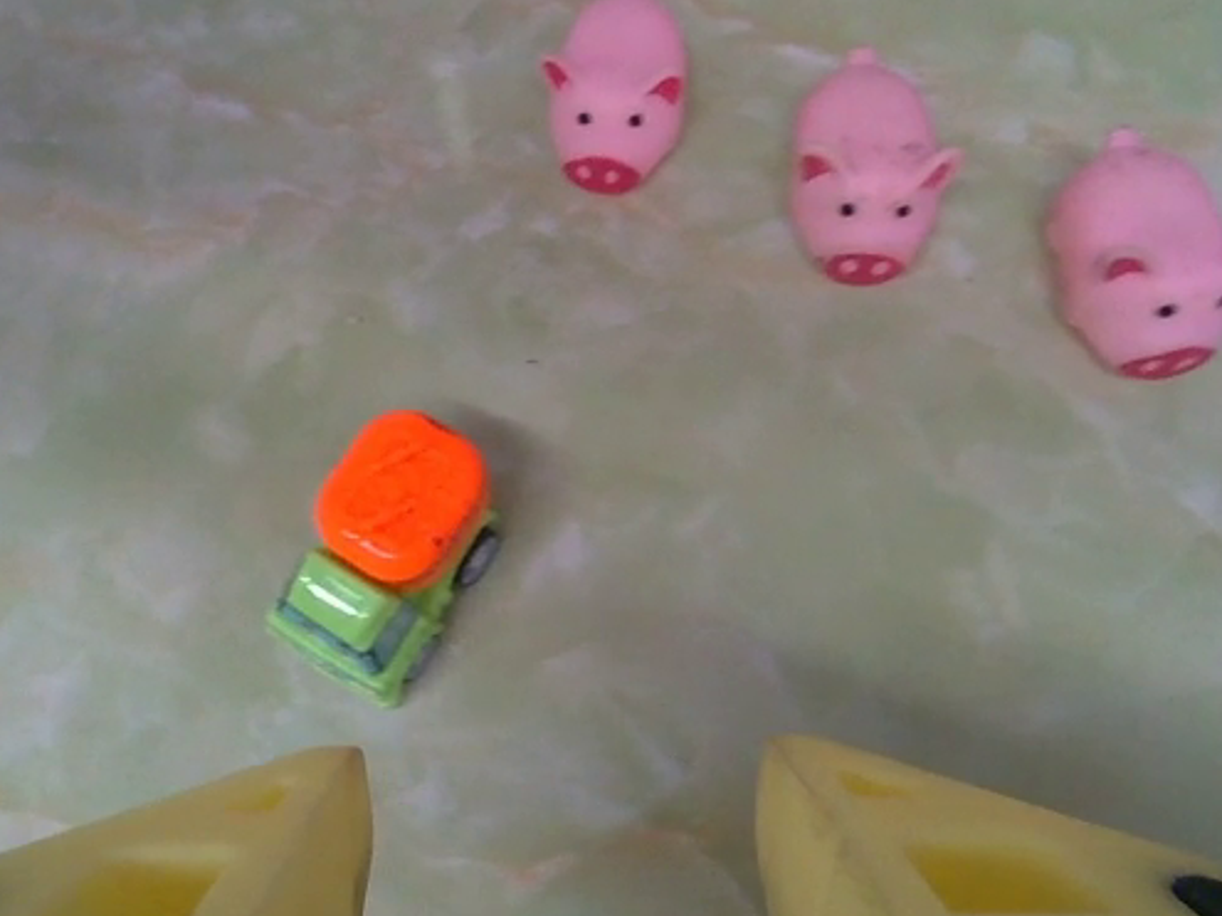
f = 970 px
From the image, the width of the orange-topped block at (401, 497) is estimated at 2.6 centimeters.
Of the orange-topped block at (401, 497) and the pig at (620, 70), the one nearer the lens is the orange-topped block.
